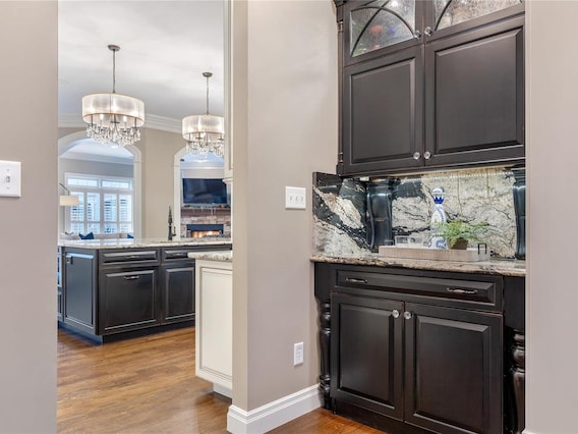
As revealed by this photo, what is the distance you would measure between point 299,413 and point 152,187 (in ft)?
19.7

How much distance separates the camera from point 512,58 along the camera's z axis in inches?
77.2

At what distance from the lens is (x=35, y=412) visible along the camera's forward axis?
54.2 inches

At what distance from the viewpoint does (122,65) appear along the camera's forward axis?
5166 millimetres

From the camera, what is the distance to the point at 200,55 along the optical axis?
4.85 m

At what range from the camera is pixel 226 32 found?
2498mm

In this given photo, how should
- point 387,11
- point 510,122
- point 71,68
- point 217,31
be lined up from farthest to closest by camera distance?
point 71,68
point 217,31
point 387,11
point 510,122

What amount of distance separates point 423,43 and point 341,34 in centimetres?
57

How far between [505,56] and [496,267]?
98 cm

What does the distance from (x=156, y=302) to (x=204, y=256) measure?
6.06 feet

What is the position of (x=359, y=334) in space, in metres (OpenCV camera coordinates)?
(0.37, 0.61, 2.24)

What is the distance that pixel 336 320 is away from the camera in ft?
7.75

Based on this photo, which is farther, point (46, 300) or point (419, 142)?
point (419, 142)

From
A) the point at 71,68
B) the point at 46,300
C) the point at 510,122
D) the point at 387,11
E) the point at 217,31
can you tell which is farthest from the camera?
the point at 71,68

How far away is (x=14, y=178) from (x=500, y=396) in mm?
1965

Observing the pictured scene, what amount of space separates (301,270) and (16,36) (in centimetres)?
167

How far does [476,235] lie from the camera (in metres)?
2.30

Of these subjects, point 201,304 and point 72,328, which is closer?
point 201,304

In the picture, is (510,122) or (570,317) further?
(510,122)

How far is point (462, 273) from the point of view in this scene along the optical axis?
187 cm

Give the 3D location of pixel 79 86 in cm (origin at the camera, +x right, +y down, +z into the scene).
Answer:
(-291, -182, 595)

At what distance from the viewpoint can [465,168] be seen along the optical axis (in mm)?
2178

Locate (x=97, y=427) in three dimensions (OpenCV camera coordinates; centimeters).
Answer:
(-101, 111, 225)
